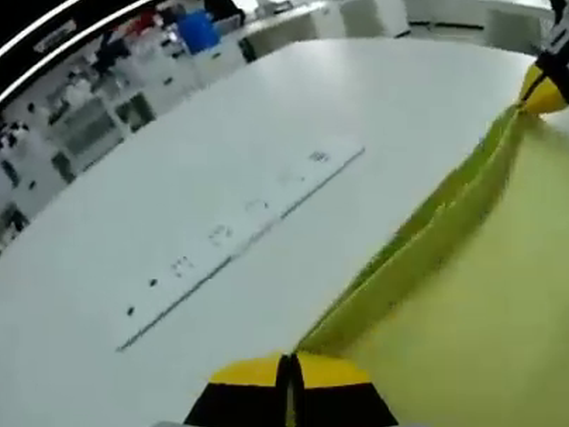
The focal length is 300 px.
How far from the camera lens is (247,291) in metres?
0.20

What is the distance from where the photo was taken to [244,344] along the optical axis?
0.17 m

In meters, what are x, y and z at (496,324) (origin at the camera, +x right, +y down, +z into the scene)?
(0.114, 0.058, 0.123)

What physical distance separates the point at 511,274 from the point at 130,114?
228.1cm

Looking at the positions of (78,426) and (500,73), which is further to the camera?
(500,73)

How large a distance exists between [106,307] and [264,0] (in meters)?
5.80

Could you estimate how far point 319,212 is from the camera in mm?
237

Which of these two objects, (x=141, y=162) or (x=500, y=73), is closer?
(x=500, y=73)

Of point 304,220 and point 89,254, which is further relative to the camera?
point 89,254

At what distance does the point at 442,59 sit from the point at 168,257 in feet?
1.66

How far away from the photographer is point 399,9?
3.18 m

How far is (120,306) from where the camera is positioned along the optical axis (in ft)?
0.76

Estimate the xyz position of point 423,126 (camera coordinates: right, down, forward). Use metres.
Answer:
(0.144, -0.093, 0.280)

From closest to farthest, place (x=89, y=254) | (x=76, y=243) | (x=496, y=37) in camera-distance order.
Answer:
(x=89, y=254) < (x=76, y=243) < (x=496, y=37)

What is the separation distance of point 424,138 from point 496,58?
321 mm

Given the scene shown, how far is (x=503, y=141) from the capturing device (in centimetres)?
20.7

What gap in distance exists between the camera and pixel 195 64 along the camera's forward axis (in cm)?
185.3

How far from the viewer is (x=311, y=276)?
7.63 inches

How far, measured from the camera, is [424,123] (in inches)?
11.13

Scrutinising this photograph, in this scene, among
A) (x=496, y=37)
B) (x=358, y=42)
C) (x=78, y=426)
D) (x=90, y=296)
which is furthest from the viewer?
(x=496, y=37)

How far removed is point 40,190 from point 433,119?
2145 millimetres

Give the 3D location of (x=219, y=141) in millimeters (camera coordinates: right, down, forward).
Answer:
(-94, -104, 417)

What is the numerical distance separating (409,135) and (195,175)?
0.832ft
